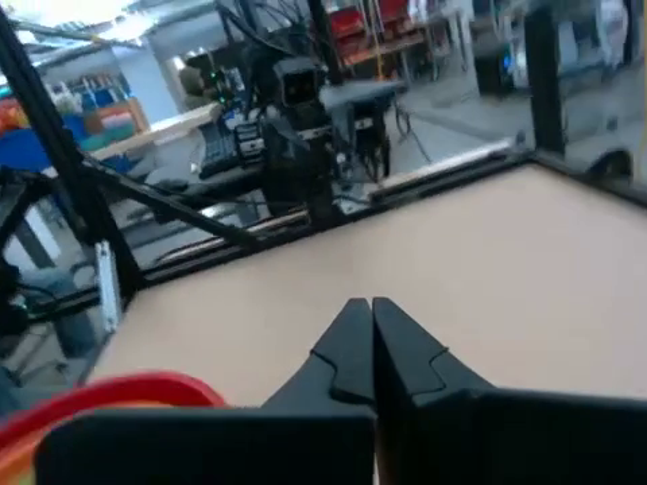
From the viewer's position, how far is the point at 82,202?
67.0 cm

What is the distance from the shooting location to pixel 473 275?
0.511 metres

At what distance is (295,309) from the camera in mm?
568

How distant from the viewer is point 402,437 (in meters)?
0.069

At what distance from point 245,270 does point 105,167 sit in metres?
0.277

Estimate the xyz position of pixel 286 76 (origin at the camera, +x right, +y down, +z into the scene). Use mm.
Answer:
(-43, -194, 508)

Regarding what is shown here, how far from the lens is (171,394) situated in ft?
1.072

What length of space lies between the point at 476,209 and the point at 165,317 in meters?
0.500

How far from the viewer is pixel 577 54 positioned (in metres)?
3.412

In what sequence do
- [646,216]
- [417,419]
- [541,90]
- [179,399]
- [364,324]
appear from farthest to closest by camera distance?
1. [541,90]
2. [646,216]
3. [179,399]
4. [364,324]
5. [417,419]

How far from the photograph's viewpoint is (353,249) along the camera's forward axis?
0.671 metres

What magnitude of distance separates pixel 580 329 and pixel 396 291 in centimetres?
20.0

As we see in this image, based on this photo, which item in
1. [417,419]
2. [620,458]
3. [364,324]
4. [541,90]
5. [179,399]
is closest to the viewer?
[620,458]

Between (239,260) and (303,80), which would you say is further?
(239,260)

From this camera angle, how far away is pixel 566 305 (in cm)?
42.0

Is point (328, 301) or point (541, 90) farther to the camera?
point (541, 90)

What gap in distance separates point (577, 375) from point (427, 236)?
0.313 m

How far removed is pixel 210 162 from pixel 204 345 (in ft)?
2.695

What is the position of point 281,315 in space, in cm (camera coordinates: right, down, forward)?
(-5.5, 9.5, 56.4)

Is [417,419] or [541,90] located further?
[541,90]

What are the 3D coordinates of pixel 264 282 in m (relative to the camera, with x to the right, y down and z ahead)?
(-0.090, 0.061, 0.671)

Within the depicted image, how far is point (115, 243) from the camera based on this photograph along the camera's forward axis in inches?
28.05

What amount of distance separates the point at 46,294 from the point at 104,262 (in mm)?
201
